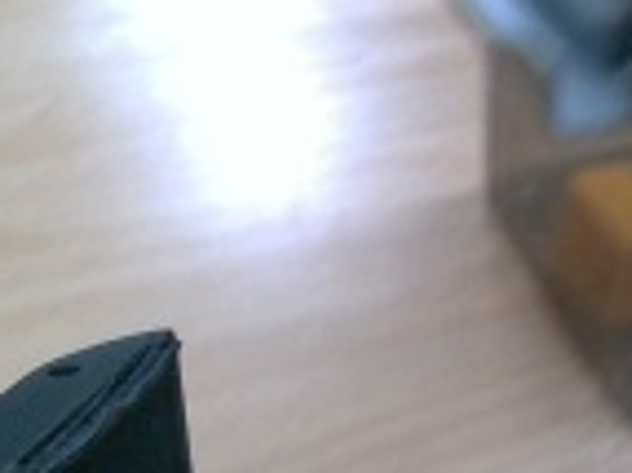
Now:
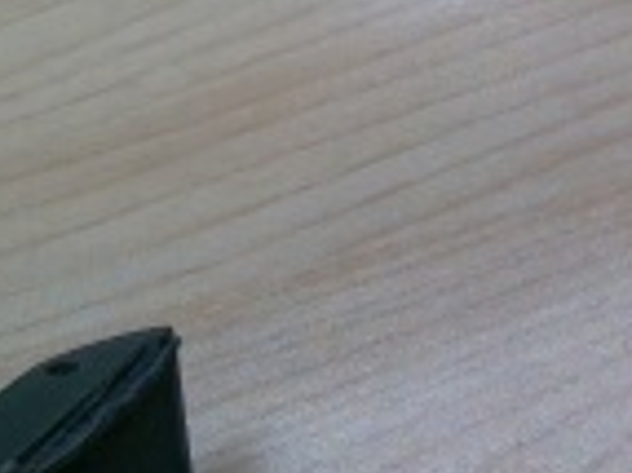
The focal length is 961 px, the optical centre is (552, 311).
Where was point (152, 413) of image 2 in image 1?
on the gripper
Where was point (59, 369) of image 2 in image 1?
on the gripper
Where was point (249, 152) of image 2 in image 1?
out of view
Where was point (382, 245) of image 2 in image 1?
out of view
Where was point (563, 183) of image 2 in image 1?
out of view
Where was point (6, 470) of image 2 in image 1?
on the gripper
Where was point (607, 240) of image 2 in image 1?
out of view
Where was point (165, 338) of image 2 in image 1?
on the gripper
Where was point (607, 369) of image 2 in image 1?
out of view
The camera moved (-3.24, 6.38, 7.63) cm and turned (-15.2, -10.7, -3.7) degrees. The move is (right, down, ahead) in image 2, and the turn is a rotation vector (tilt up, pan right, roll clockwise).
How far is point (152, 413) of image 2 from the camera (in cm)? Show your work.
Same point in image 1: it moves with the camera, so can't triangulate
Depth by eye: about 7.8 cm
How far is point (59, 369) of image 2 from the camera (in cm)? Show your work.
Same point in image 1: it moves with the camera, so can't triangulate
Depth by eye: about 7.7 cm
